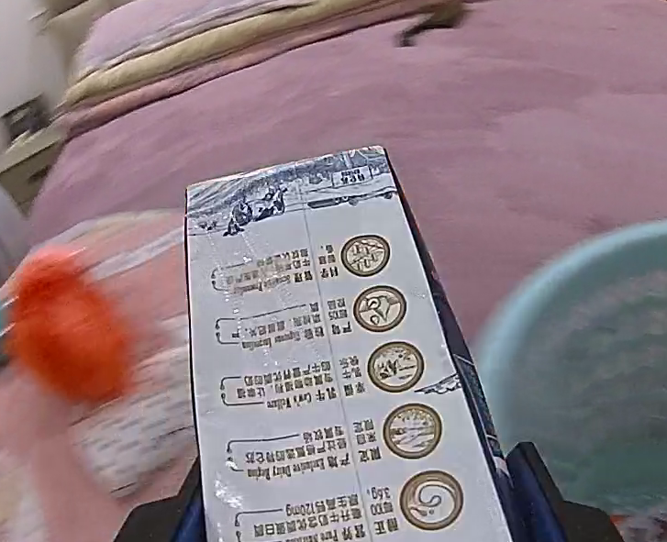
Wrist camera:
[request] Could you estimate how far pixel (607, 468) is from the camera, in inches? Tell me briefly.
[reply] Close to 14.9 in.
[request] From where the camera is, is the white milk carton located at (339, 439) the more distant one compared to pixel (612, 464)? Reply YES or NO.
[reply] NO
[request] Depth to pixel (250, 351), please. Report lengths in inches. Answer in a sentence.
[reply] I'd say 4.5 in.
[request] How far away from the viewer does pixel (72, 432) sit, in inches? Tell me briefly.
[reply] 10.8 in or so.
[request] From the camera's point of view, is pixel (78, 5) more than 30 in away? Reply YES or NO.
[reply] YES
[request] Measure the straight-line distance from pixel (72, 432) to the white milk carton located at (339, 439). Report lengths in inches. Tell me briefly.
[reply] Just about 9.2 in.
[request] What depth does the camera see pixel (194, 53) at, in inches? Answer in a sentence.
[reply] That's 57.5 in.
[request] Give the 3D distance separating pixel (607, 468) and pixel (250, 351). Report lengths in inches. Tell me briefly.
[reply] ~14.6 in
